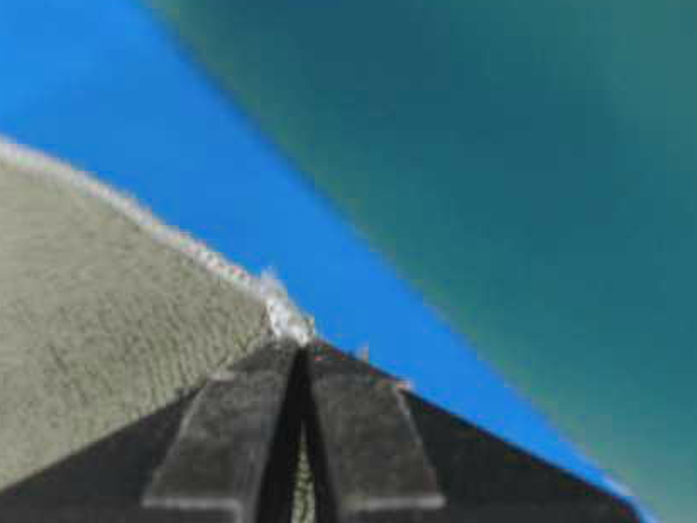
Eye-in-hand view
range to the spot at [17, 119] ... 0.686 meters.
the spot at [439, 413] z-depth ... 0.116 meters.
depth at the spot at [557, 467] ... 0.096 meters.
